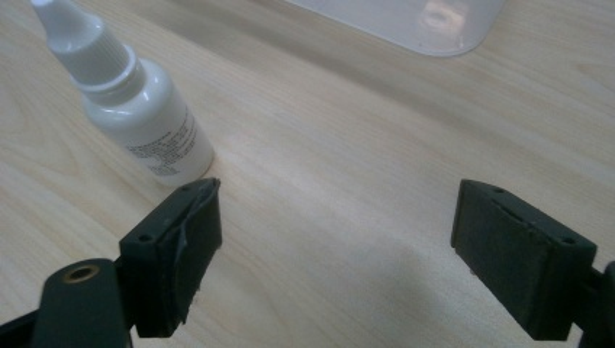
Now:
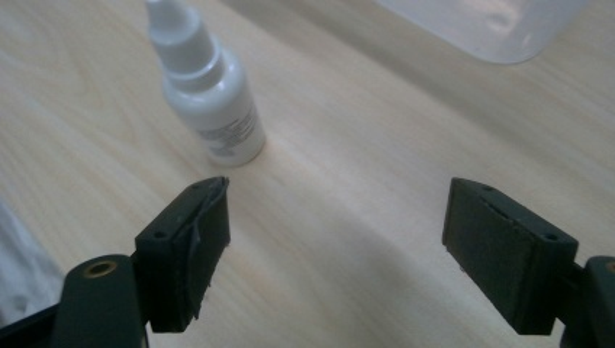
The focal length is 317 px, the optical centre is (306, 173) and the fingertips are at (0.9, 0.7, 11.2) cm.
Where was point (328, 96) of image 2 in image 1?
[276, 106]
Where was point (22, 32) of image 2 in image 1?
out of view
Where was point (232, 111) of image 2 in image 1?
[162, 122]
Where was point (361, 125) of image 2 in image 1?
[312, 130]
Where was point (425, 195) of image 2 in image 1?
[384, 193]
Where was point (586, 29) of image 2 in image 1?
[521, 17]
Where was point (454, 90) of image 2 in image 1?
[402, 86]
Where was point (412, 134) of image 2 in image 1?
[365, 133]
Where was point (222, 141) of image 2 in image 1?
[159, 157]
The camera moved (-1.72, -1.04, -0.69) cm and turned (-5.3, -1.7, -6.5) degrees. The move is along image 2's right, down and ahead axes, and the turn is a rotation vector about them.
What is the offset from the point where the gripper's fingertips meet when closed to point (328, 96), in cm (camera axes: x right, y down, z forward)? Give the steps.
Match in image 1: (276, 106)
Lens distortion: small
Corrected for the turn = (276, 106) rotated by (5.3, 1.7, 6.5) degrees = (294, 72)
Disparity in x = 294 − 328 = -34 px
Pixels from centre = 294 − 306 = -12 px
Depth = (focal length × move right − pixels from centre × move ahead) / disparity = (317 × (-1.72) − (-12) × (-0.69)) / (-34) = (-545.24 − 8.28) / (-34) = -553.52 / (-34) = 16.3 cm
Right of the camera = (x − centre x) × depth / focal length = (328 − 306) × 16.3 / 317 = 1.1 cm
Down from the camera = (y − centre y) × depth / focal length = (96 − 173) × 16.3 / 317 = -4.0 cm
From the fingertips = (right, down, depth) − fingertips = (1.1, -4.0, 16.3) − (0.9, 0.7, 11.2) = (0.2, -4.7, 5.1) cm
Between the fingers? no
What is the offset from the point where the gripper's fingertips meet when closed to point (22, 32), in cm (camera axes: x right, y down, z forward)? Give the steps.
Match in image 1: out of view, so can't triangulate
Depth by eye ≈ 19.4 cm
Right of the camera ≈ -17.6 cm
Down from the camera ≈ -8.7 cm
From the fingertips = (right, down, depth) − fingertips = (-17.6, -8.7, 19.4) − (0.9, 0.7, 11.2) = (-18.5, -9.4, 8.2) cm
Between the fingers? no
